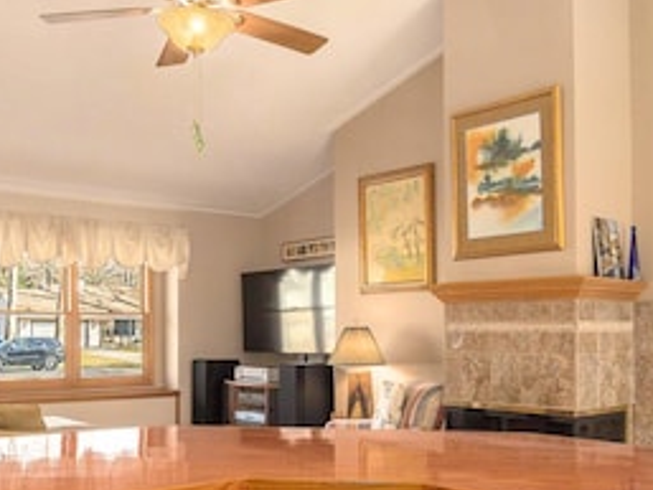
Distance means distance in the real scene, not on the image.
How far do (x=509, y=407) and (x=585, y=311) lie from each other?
0.61 metres

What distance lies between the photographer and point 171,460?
1.71 metres

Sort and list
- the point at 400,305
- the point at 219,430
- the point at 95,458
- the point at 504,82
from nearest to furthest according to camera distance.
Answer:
the point at 95,458 → the point at 219,430 → the point at 504,82 → the point at 400,305

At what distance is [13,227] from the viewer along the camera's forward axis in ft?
20.7

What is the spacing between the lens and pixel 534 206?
4.08m

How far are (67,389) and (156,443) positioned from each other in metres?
5.06

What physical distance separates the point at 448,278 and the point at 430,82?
170 centimetres

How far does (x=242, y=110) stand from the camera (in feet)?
19.0

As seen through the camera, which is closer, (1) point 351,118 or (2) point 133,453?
(2) point 133,453

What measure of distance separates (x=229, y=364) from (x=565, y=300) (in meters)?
4.10

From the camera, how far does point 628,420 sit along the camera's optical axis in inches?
163

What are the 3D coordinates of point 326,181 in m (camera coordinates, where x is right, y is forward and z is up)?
(-0.03, 7.38, 0.55)

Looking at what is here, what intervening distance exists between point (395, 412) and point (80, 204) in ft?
11.2

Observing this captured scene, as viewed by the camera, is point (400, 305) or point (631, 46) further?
point (400, 305)

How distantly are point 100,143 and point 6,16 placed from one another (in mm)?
1744

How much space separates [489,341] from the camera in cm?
422

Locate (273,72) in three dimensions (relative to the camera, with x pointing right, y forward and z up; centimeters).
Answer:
(-38, 535, 111)

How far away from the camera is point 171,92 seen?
5392 millimetres

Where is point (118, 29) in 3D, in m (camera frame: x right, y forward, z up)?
(-1.21, 4.59, 1.23)

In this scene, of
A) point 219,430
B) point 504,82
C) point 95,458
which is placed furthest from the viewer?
point 504,82

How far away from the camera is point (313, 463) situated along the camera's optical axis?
1.72 m

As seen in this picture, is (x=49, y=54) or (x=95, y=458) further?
(x=49, y=54)

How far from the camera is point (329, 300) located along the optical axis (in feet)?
22.5
